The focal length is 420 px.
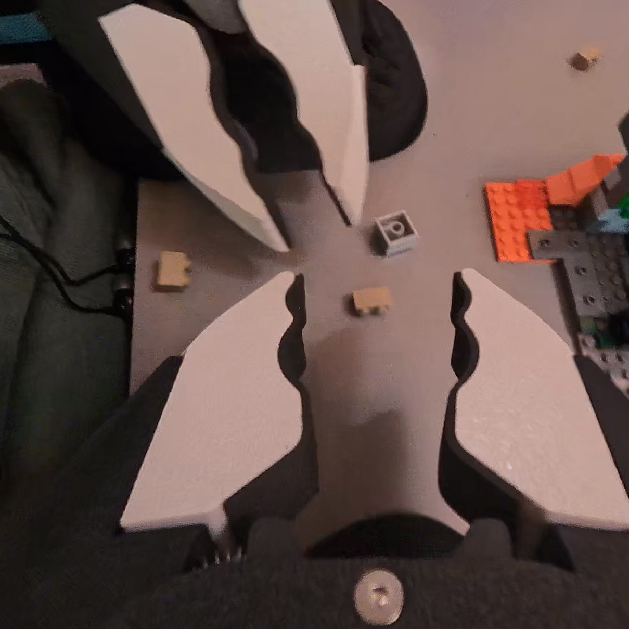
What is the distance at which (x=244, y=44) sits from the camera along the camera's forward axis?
0.712 ft

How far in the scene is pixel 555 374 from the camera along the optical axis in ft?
0.262

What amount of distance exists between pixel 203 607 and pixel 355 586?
0.69 inches

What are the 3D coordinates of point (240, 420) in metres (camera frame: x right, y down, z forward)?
(-0.012, 0.019, 0.080)

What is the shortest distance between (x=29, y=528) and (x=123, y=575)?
0.018 meters

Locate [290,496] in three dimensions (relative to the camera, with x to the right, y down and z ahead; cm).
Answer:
(-0.3, 3.1, 7.4)

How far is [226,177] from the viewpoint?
0.156 metres

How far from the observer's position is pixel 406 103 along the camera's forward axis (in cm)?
21.8

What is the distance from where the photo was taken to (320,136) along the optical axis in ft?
0.479

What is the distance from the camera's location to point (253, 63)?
0.225 meters

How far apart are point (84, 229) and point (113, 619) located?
173 mm

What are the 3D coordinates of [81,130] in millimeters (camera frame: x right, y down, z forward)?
(-109, -90, 222)

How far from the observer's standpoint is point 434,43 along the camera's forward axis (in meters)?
0.261

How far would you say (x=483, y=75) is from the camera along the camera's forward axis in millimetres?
250

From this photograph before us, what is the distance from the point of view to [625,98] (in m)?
0.241
